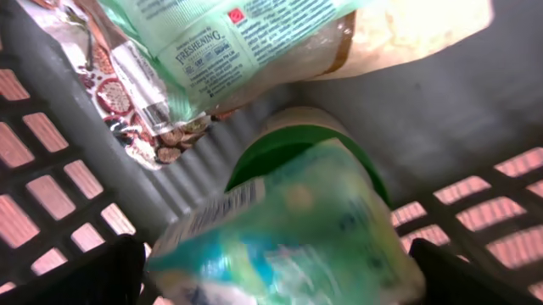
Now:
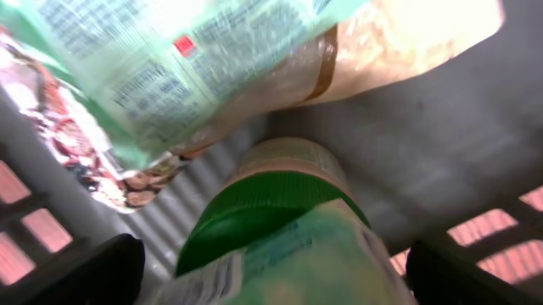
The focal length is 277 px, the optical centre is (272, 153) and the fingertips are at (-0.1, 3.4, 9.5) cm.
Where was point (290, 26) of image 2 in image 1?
[322, 7]
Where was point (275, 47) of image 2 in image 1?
[309, 24]
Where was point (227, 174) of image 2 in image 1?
[247, 139]
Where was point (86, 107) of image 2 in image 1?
[148, 62]
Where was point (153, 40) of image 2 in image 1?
[211, 9]
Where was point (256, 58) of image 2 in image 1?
[293, 31]
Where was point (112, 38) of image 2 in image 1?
[176, 3]
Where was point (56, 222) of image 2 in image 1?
[90, 174]
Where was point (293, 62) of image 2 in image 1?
[316, 40]
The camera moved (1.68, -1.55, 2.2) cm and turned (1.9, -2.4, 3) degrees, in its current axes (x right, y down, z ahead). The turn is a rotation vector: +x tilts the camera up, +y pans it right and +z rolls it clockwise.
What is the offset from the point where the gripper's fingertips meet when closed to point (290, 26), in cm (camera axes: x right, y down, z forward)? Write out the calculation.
In image 1: (322, 7)
Lens distortion: small
Corrected for the turn = (322, 7) rotated by (-1.9, 2.4, -3) degrees = (326, 15)
Shift in x = 326 - 290 = 36 px
Pixels from centre = 326 - 272 = 54 px
Depth = (focal length · move right - pixels from centre · move ahead) / shift = (277 · 1.68 - 54 · 2.2) / 36 = (465.36 - 118.8) / 36 = 346.56 / 36 = 9.6 cm
Right of the camera = (x - centre x) · depth / focal length = (290 - 272) · 9.6 / 277 = 0.6 cm
Down from the camera = (y - centre y) · depth / focal length = (26 - 153) · 9.6 / 277 = -4.4 cm
Offset = (right, down, depth) - fingertips = (0.6, -4.4, 9.6) - (-0.1, 3.4, 9.5) = (0.7, -7.8, 0.1) cm
If I closed now, would that point be between the fingertips? no
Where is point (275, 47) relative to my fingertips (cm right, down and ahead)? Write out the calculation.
In image 1: (309, 24)
Lens distortion: small
Corrected for the turn = (309, 24) rotated by (-1.9, 2.4, -3) degrees = (314, 32)
Shift in x = 314 - 275 = 39 px
Pixels from centre = 314 - 272 = 42 px
Depth = (focal length · move right - pixels from centre · move ahead) / shift = (277 · 1.68 - 42 · 2.2) / 39 = (465.36 - 92.4) / 39 = 372.96 / 39 = 9.6 cm
Right of the camera = (x - centre x) · depth / focal length = (275 - 272) · 9.6 / 277 = 0.1 cm
Down from the camera = (y - centre y) · depth / focal length = (47 - 153) · 9.6 / 277 = -3.7 cm
Offset = (right, down, depth) - fingertips = (0.1, -3.7, 9.6) - (-0.1, 3.4, 9.5) = (0.2, -7.1, 0.1) cm
If I closed now, would that point be between the fingertips? no
